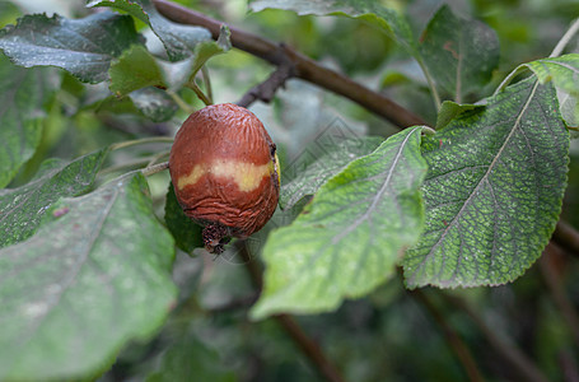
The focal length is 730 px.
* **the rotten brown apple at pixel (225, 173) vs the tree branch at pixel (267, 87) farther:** The tree branch.
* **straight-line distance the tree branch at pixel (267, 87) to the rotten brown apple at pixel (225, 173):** 0.073 metres.
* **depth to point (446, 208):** 0.245 metres.
